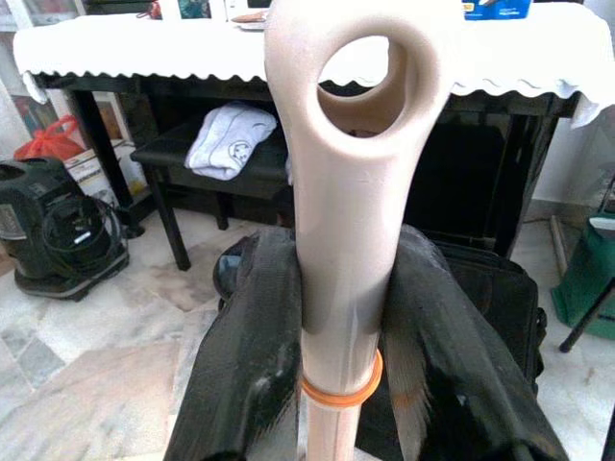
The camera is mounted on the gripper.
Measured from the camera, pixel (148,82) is 98.7cm away.
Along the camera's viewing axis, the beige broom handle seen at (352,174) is 6.3cm out.
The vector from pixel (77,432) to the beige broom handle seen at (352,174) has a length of 110.0cm.
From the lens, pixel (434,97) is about 6.1cm away.
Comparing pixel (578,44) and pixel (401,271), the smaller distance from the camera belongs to pixel (401,271).
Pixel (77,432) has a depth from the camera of 89.2cm.
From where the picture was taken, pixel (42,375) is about 101.8cm away.
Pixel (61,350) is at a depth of 107.9cm.
